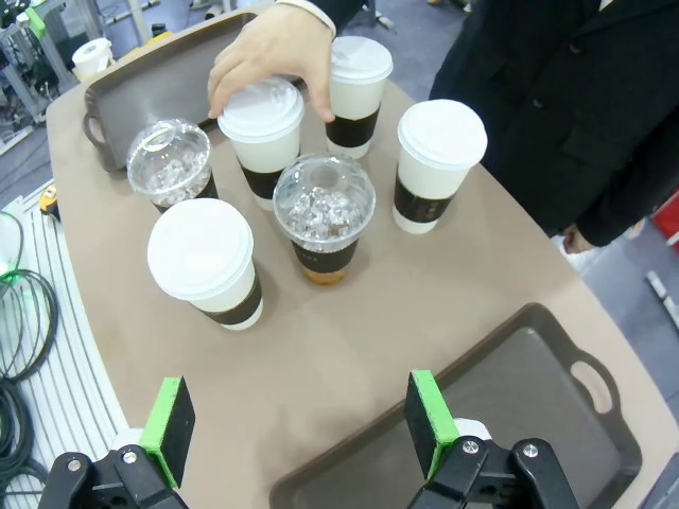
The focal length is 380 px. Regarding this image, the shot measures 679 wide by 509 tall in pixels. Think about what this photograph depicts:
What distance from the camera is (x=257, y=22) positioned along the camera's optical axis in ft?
0.930

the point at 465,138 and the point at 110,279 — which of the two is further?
the point at 110,279

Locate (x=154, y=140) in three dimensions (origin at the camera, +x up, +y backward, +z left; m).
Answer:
(0.119, -0.327, 0.179)

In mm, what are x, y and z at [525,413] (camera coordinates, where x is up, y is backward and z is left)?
(-175, -394, -219)

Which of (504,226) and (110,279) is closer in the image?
(110,279)

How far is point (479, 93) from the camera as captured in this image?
1.780 ft

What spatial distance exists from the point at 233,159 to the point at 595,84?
50.3cm

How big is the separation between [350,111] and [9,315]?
741 millimetres

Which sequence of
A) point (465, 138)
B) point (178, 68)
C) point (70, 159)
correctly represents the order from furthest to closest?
point (178, 68), point (70, 159), point (465, 138)

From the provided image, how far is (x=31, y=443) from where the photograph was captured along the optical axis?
454 mm

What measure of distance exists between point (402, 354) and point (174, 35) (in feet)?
2.605

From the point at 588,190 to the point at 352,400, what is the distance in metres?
0.473

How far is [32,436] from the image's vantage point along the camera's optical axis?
1.518ft

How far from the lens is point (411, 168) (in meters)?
0.379

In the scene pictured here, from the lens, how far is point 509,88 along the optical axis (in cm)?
48.3

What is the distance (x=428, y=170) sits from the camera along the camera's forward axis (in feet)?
1.192

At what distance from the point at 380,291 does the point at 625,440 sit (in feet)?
1.277

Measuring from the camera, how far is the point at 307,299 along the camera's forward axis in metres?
0.449

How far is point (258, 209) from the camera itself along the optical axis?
1.639 ft

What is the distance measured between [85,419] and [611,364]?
2.637 ft

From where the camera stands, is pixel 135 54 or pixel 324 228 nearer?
pixel 324 228

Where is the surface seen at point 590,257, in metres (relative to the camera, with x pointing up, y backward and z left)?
(0.036, -1.610, -1.226)

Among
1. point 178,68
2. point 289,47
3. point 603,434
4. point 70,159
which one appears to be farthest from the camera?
point 178,68
